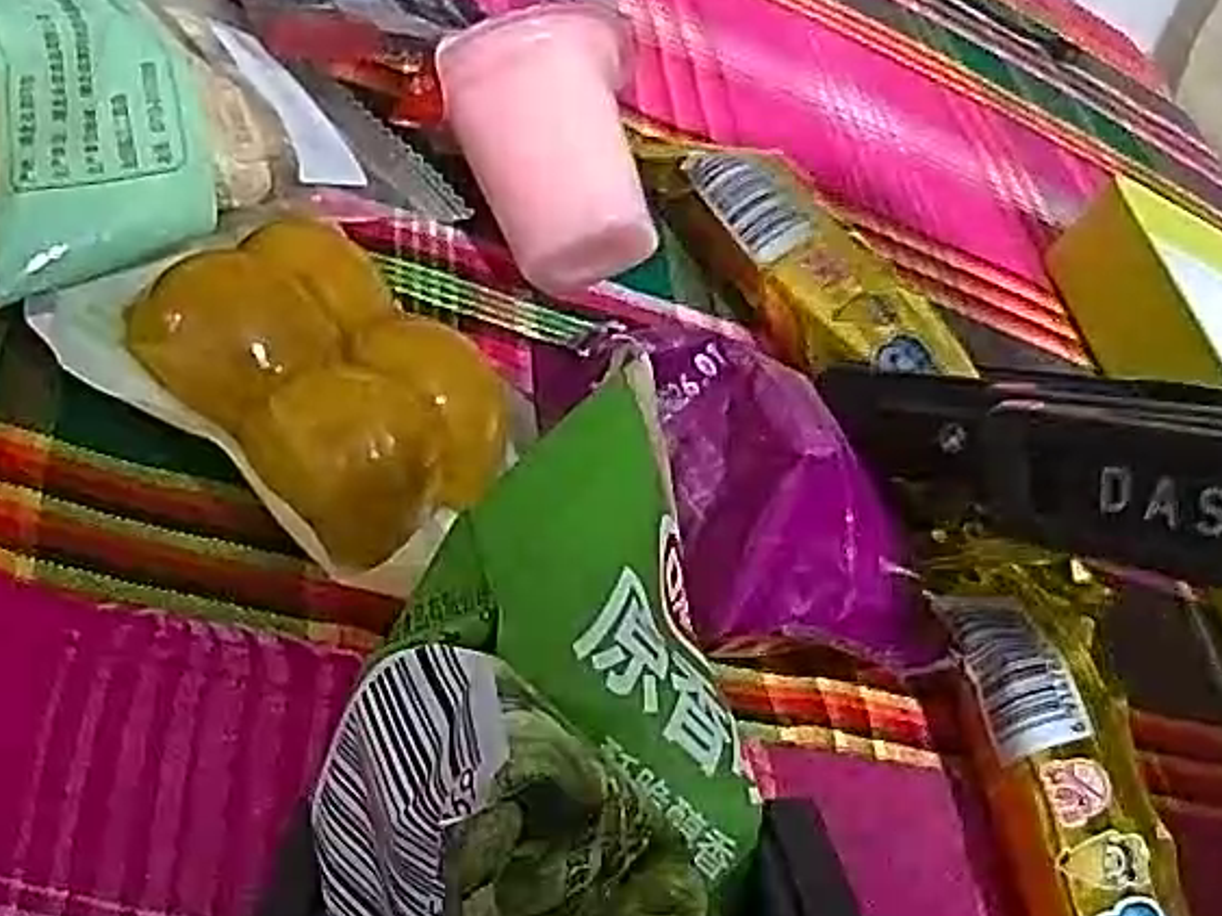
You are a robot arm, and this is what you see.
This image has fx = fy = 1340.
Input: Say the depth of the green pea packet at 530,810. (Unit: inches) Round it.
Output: Around 4 inches.
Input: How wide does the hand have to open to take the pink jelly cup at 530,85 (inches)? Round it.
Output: Around 1 inch.
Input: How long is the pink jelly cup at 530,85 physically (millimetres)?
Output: Around 51 millimetres.
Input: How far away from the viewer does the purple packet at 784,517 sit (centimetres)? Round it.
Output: Around 18 centimetres.
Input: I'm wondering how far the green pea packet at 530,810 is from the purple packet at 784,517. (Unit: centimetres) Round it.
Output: Around 9 centimetres.
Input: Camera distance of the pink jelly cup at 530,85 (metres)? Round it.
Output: Around 0.23 metres.
